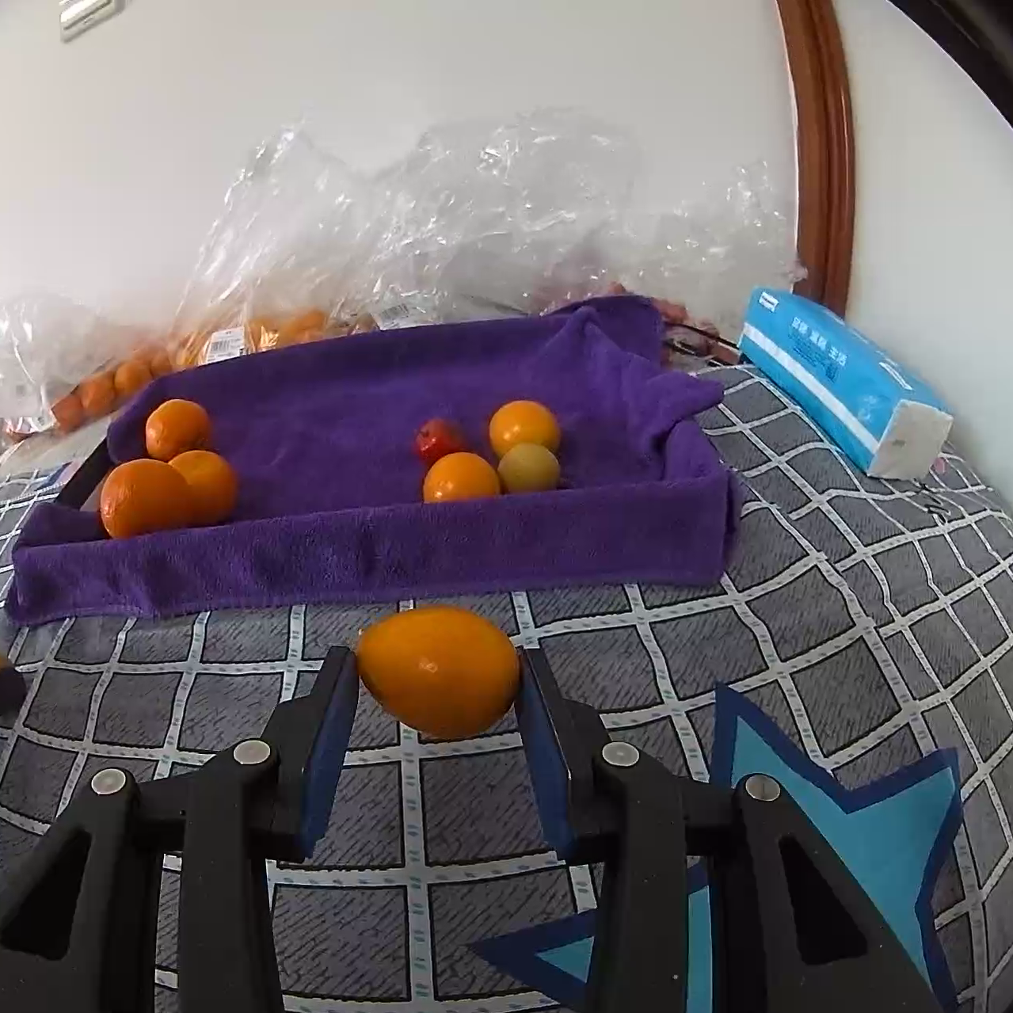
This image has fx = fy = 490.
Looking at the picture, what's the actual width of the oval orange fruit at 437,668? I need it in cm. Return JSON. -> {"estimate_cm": 3.7}
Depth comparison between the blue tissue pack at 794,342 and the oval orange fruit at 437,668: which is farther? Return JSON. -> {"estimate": "blue tissue pack"}
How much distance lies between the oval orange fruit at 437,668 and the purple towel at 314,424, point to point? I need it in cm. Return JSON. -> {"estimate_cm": 22.5}
